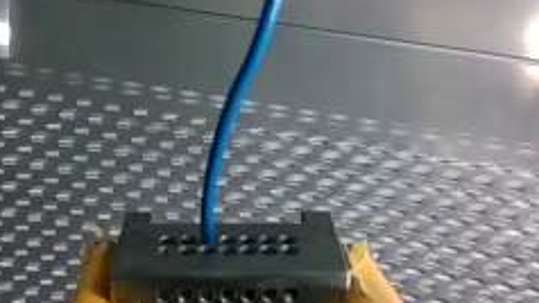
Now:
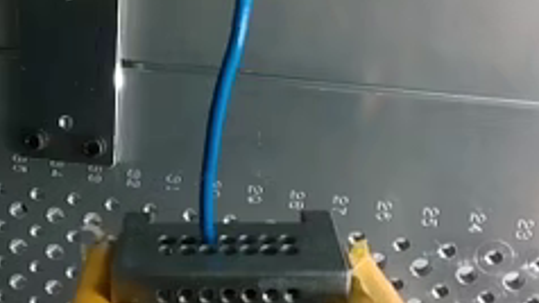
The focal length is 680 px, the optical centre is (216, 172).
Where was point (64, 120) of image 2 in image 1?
out of view
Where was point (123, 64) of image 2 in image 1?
out of view
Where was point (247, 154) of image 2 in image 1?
[94, 53]
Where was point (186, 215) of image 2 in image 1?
[52, 96]
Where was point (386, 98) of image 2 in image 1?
[186, 15]
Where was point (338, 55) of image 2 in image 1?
out of view
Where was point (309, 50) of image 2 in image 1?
out of view
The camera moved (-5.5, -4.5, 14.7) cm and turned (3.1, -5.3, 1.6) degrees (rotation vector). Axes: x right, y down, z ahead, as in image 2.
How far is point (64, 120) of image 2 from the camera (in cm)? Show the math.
Match in image 1: out of view, so can't triangulate
Estimated depth ≈ 32.7 cm
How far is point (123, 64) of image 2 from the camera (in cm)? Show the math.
Match in image 1: out of view, so can't triangulate
Estimated depth ≈ 31.8 cm
